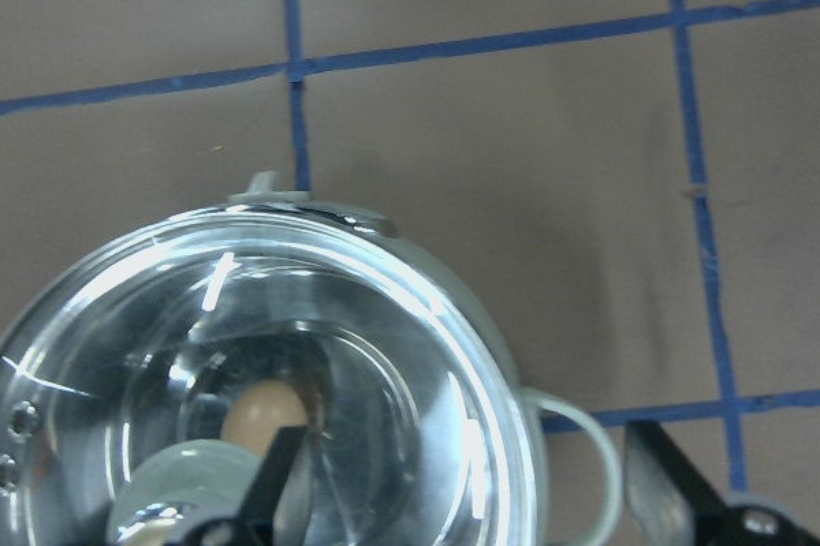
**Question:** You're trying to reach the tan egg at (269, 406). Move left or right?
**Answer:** left

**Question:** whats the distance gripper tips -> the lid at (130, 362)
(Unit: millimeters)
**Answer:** 235

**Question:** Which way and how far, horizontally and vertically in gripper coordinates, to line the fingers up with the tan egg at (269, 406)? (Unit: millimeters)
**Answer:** 86 left and 49 down

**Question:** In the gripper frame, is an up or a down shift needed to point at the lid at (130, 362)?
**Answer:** down

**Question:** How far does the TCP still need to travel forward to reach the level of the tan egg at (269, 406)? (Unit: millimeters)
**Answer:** 151

